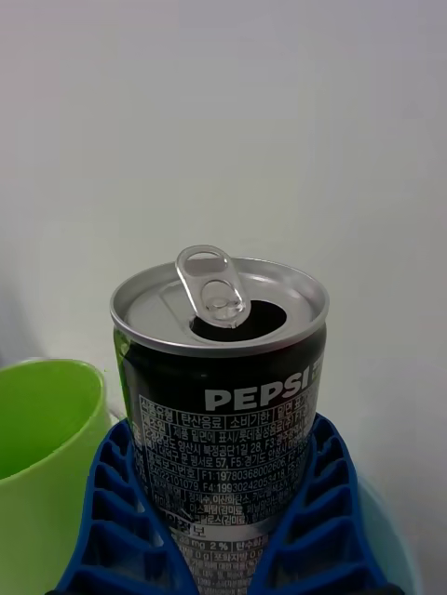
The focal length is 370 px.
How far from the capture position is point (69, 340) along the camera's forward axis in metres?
0.684

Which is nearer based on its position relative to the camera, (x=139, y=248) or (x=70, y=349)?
(x=139, y=248)

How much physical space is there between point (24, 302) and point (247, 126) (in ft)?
2.324

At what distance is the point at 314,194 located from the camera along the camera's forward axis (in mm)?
238

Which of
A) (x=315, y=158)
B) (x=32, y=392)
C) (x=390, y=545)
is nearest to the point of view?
(x=390, y=545)

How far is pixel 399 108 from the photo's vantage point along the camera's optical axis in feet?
0.626

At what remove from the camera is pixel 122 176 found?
1.251 ft

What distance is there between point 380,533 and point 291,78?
0.888 ft

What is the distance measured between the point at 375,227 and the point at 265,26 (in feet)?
0.465

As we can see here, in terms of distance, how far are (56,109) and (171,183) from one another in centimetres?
21.5

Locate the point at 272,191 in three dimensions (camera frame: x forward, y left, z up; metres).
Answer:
(0.260, -0.037, 0.077)

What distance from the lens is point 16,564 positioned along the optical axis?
0.900 ft

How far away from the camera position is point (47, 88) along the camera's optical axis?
42.6cm

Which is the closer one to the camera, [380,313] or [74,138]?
[380,313]

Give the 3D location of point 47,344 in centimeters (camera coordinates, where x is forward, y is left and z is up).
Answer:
(79.1, 37.4, -9.6)

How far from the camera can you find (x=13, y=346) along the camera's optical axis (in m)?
0.961

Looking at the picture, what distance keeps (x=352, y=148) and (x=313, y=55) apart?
0.192 ft

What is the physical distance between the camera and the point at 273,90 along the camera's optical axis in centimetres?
23.5

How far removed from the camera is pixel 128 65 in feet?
1.047

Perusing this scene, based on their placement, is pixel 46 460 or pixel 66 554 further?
pixel 66 554

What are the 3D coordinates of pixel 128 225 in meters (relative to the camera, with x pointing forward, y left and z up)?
(0.405, 0.100, 0.083)

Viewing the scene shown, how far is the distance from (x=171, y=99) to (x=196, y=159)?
53 millimetres

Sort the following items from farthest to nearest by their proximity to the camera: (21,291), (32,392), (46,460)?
(21,291)
(32,392)
(46,460)
